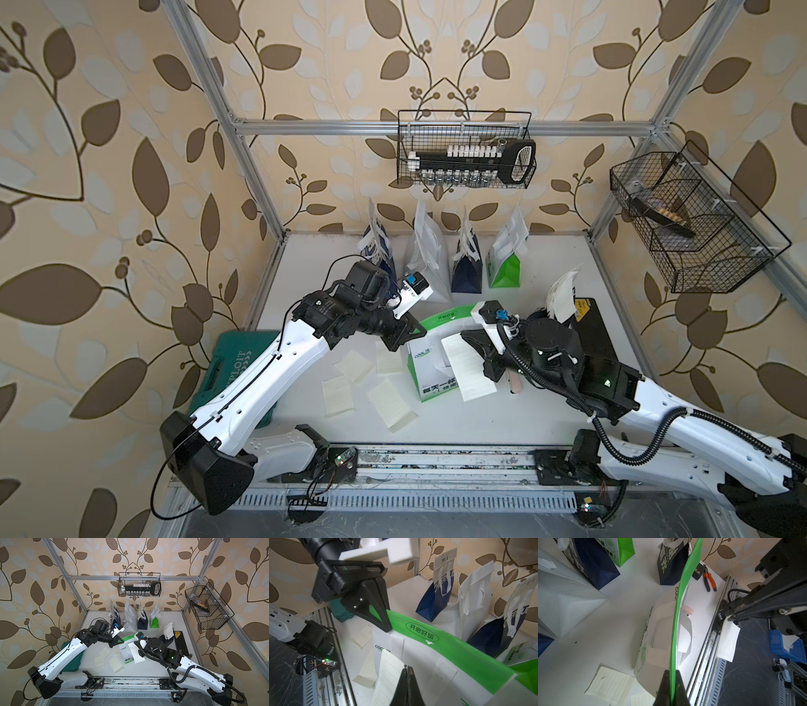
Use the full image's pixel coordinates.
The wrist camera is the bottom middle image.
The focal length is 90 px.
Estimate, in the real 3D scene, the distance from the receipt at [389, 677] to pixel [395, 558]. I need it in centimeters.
About 14.2 cm.
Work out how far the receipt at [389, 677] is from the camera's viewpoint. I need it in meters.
It's 0.126 m away.
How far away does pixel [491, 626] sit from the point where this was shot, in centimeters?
It's 29.6 cm away.
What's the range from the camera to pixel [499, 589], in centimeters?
46.5 cm.
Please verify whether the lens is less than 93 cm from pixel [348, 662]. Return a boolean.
true
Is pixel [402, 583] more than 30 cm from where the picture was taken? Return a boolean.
true
